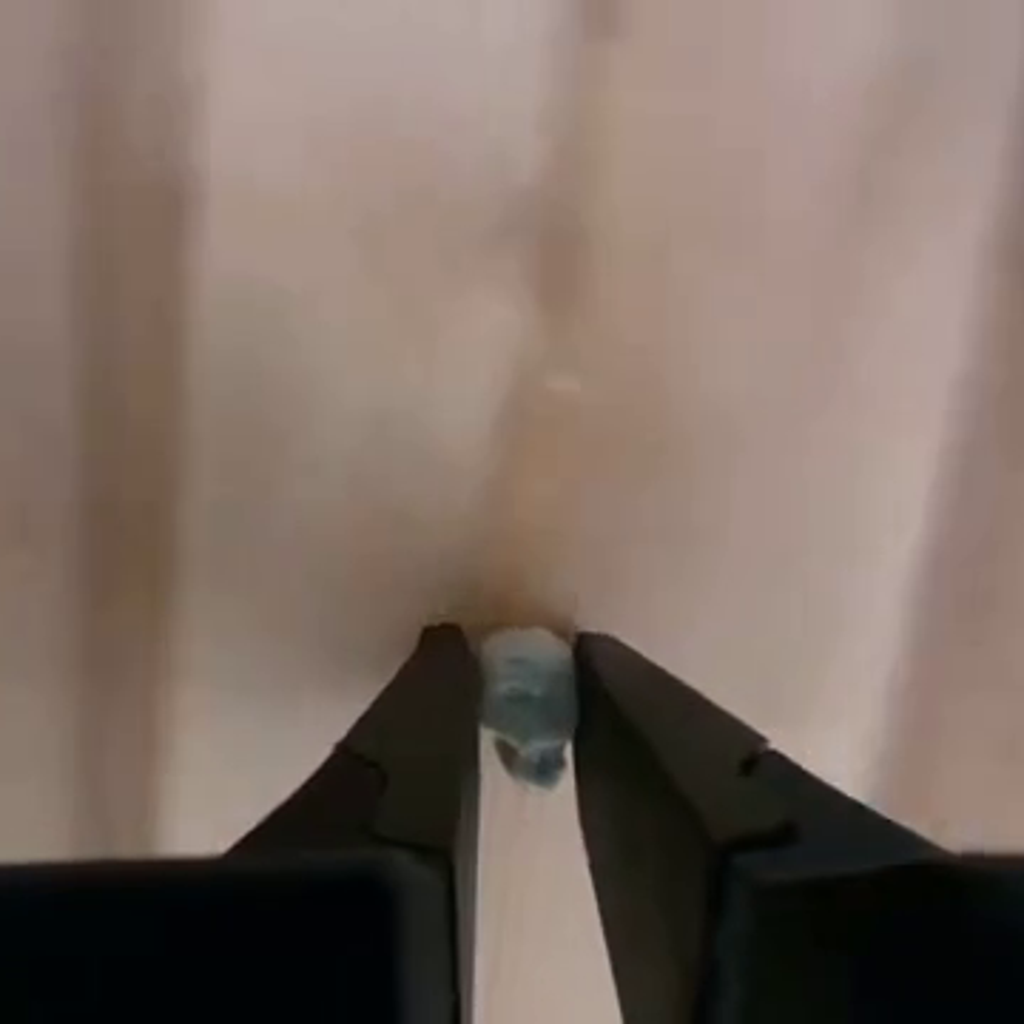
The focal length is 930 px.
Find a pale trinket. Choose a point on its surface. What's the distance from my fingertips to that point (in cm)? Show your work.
Where the fingertips would meet: at (546, 668), depth ≈ 10.9 cm
Pale trinket: at (521, 704), depth ≈ 9.9 cm
Forward = object depth − fingertip depth = 9.9 − 10.9 = -1.0 cm
Right of the fingertips ≈ -0.4 cm
Down from the fingertips ≈ 0.2 cm
Distance = √(forward² + right² + down²) = √((-1.0)² + (-0.4)² + 0.2²) = 1.1 cm
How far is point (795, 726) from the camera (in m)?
0.11
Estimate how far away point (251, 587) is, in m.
0.11
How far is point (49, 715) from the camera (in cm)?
11.2
